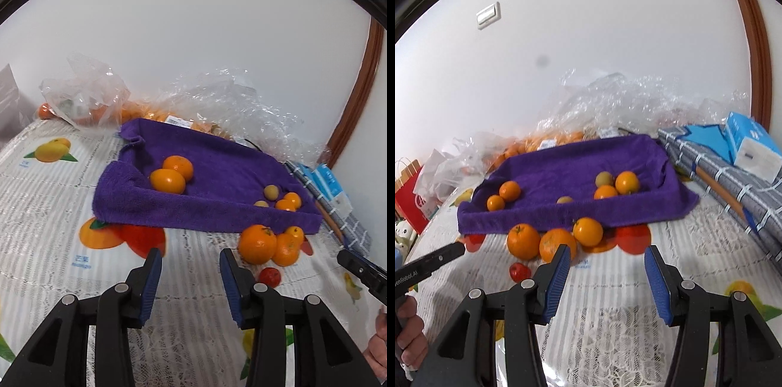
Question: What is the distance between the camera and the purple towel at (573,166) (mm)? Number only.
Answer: 365

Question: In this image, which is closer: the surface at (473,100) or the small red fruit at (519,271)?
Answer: small red fruit at (519,271)

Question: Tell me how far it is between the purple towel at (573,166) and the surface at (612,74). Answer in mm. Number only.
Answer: 290

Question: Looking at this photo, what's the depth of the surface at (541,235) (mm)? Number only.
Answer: 231

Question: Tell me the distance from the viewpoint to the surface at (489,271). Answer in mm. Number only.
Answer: 200

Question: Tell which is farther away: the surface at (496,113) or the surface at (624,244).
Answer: surface at (496,113)

